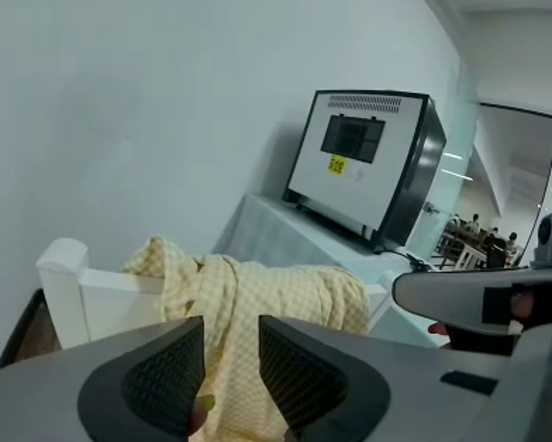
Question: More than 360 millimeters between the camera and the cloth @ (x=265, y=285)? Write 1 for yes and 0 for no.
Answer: 0

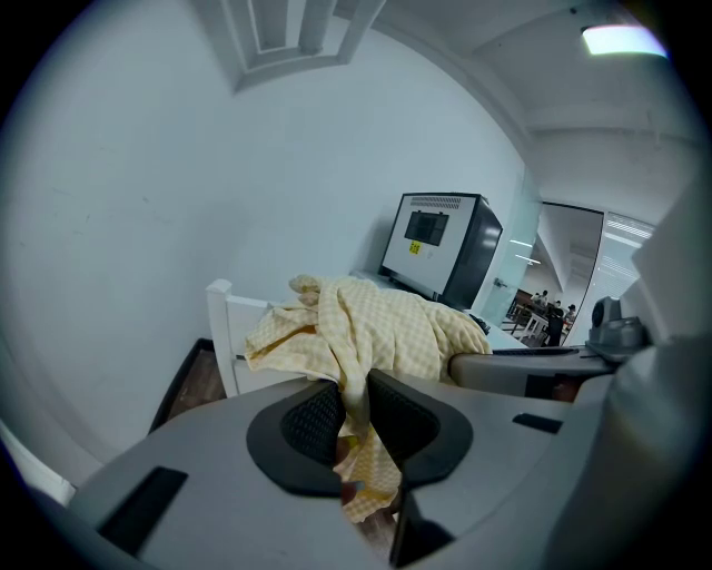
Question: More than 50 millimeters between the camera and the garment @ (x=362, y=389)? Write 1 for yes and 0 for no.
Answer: 1

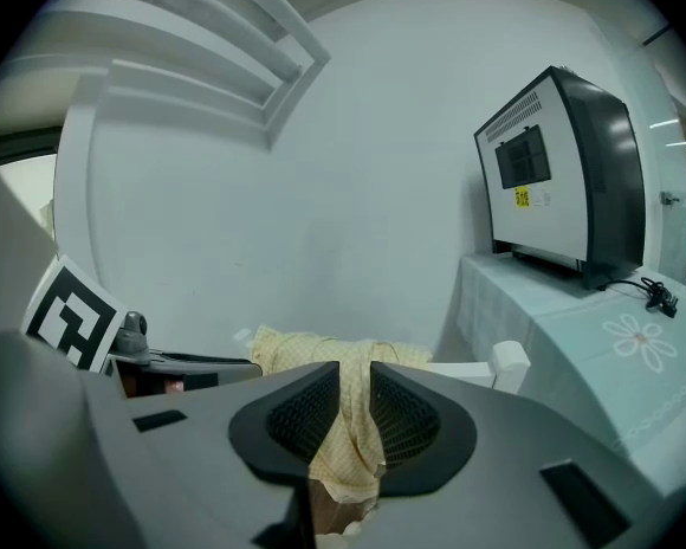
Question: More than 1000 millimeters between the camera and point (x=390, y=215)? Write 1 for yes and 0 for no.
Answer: 0

